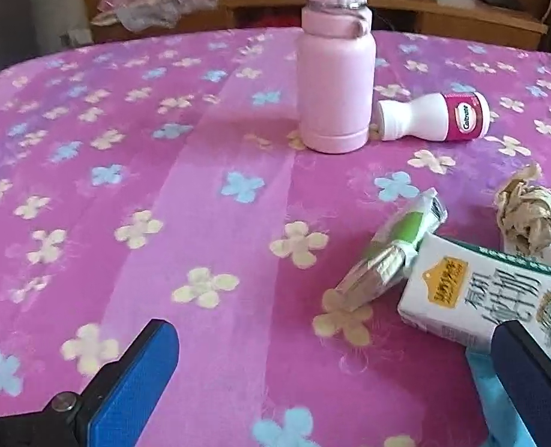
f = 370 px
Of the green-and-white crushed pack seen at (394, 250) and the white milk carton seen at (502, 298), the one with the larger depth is the green-and-white crushed pack.
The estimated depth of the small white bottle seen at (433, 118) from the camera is 31.5 cm.
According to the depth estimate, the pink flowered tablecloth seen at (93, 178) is 34.5 cm from the camera.
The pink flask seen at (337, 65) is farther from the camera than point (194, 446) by 10.6 cm.
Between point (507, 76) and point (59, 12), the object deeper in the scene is point (59, 12).
